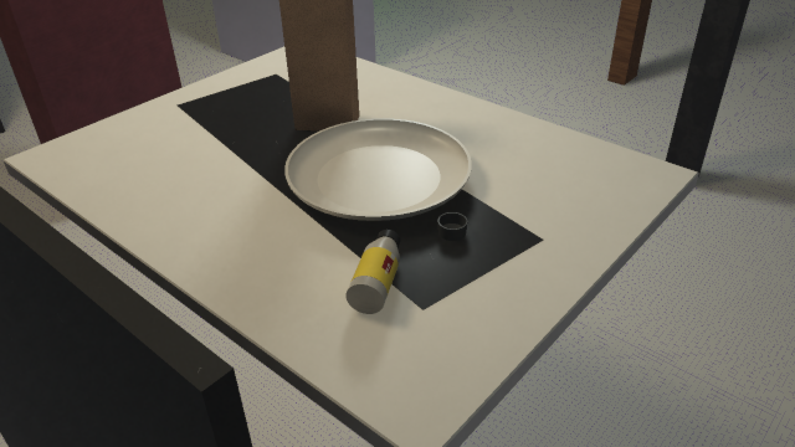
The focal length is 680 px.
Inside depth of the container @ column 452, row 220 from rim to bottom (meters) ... 0.017
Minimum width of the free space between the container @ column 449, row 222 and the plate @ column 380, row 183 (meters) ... 0.014
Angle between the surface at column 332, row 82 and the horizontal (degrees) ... 90
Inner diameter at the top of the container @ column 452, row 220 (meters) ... 0.036
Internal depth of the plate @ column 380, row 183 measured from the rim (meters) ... 0.025
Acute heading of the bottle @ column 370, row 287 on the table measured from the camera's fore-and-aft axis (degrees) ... 14
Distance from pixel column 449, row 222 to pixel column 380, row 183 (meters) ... 0.139
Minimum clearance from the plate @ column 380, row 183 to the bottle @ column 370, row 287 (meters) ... 0.037
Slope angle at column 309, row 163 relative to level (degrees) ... 21
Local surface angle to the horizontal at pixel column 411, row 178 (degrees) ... 0
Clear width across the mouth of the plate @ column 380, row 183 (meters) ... 0.267
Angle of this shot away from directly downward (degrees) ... 54
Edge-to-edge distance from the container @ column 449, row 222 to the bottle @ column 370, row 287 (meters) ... 0.063
